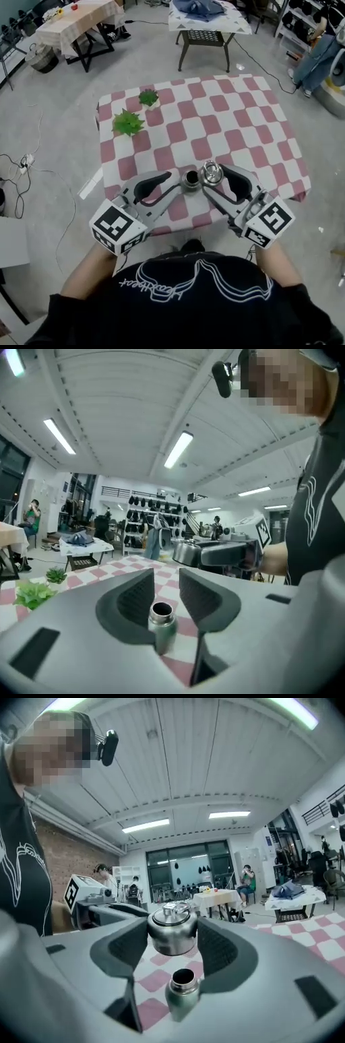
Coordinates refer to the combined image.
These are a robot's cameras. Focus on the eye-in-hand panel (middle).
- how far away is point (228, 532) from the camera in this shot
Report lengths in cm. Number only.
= 23
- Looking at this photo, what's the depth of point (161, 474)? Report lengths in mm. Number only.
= 3499
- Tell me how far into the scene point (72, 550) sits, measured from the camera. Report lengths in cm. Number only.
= 83
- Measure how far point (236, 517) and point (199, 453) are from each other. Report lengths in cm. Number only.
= 401
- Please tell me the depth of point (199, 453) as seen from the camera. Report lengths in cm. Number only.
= 220
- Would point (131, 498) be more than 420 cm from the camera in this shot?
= no
